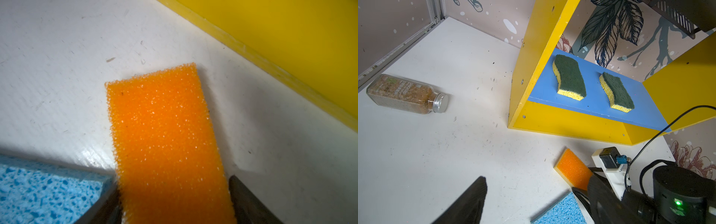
Is the gripper lined up with the orange-topped sponge at pixel <164, 136> to within 2 cm? No
The orange-topped sponge at pixel <164, 136>: how far in front of the fingers, along the direction the hand points? Reply in plain English. The axial distance from the jaws to the orange-topped sponge at pixel <164, 136> is 0.7 cm.
